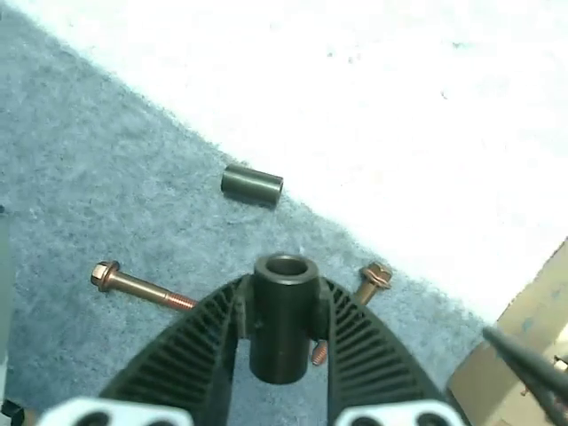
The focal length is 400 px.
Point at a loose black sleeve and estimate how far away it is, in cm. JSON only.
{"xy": [252, 186], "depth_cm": 23.5}
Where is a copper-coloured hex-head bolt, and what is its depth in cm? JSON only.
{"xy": [374, 278], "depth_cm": 24.0}
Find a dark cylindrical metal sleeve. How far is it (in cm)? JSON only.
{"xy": [282, 324], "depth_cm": 11.2}
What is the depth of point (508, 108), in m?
0.236
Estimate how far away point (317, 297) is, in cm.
11.5
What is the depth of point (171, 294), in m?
0.252
